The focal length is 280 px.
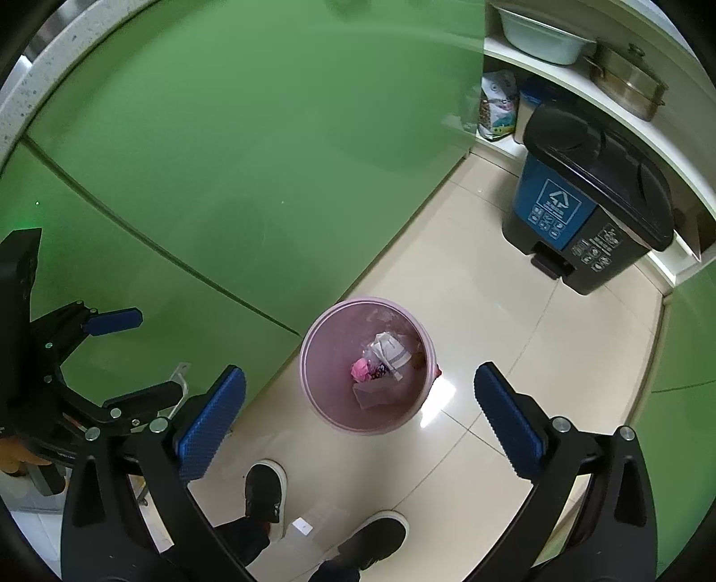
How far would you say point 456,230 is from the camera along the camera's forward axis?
769 mm

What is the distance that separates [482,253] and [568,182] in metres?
0.357

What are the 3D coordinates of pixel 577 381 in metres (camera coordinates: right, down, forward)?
(0.588, 0.241, 0.543)

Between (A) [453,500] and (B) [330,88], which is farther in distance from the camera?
(A) [453,500]

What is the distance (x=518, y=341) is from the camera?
0.623 metres

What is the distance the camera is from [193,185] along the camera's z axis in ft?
0.761

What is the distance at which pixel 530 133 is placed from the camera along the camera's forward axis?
0.403m

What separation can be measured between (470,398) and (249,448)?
0.615 meters

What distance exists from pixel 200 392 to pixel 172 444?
47.1cm

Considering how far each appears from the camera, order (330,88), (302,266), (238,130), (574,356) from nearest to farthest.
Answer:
(238,130)
(330,88)
(302,266)
(574,356)

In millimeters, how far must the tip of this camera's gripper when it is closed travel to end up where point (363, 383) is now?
454

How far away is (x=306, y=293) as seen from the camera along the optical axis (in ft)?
1.821

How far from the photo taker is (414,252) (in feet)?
2.519

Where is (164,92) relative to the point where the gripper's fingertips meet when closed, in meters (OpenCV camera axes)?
(-0.164, -0.204, 0.013)

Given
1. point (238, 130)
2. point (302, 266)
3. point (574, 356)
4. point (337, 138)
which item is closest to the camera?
point (238, 130)

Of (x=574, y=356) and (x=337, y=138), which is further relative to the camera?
(x=574, y=356)

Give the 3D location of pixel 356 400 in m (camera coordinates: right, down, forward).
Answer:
(-0.003, 0.221, 0.533)

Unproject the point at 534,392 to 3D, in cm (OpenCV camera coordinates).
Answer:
(44.7, 25.7, 56.6)

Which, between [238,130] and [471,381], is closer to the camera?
[238,130]

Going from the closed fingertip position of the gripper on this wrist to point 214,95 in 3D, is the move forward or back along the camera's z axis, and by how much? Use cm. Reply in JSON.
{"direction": "forward", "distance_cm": 5.3}

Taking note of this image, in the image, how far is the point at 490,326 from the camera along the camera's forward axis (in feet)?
2.144

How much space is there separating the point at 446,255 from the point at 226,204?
613 millimetres

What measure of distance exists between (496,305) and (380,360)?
1.161 feet

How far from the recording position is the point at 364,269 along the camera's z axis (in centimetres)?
71.2

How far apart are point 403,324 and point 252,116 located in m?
0.400

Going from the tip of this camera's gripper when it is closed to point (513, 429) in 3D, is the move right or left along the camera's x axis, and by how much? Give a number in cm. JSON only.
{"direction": "right", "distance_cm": 5.0}

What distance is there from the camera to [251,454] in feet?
2.112
